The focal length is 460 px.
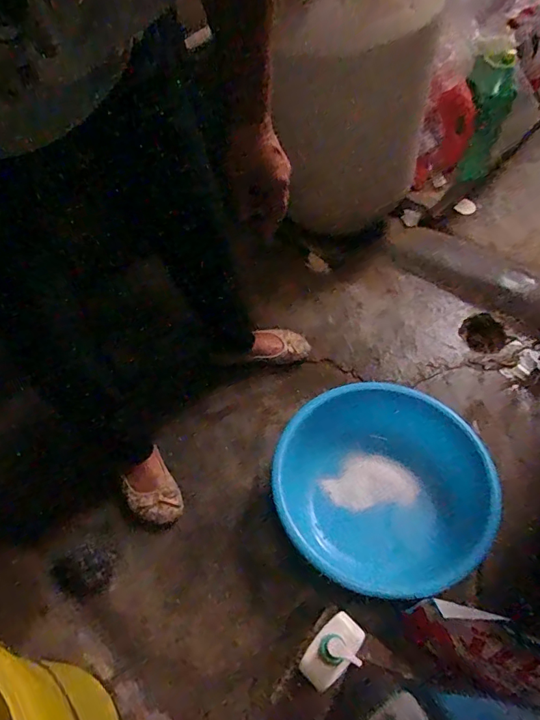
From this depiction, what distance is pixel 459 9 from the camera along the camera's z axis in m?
1.067

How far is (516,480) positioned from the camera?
962 mm

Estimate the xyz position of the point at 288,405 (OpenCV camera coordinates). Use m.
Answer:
(0.041, 0.100, 1.021)

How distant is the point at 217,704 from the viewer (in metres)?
0.706

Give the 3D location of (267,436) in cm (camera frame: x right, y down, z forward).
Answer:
(-0.6, 16.7, 100.5)

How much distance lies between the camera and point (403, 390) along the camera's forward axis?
932 millimetres

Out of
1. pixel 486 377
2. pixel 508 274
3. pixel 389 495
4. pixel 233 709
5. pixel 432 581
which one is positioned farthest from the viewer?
pixel 508 274

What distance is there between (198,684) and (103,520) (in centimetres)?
31.3

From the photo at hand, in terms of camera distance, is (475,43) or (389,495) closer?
(389,495)

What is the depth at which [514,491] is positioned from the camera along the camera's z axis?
0.966m

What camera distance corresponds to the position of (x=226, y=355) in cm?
104.8

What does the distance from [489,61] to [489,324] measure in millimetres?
646

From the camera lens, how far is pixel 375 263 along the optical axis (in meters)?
1.199

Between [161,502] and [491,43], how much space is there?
1.303m

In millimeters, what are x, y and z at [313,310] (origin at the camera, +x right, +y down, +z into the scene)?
(109, -122, 1147)

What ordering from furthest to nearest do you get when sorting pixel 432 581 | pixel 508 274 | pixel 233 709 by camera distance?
pixel 508 274
pixel 432 581
pixel 233 709

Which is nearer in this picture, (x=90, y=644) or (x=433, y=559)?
(x=90, y=644)

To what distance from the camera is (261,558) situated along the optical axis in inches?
34.57

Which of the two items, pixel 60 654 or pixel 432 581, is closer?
pixel 60 654

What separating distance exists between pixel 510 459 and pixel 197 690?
0.739m

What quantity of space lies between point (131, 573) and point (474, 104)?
4.250 ft

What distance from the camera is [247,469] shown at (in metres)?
0.976

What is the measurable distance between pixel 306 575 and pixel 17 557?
19.51 inches
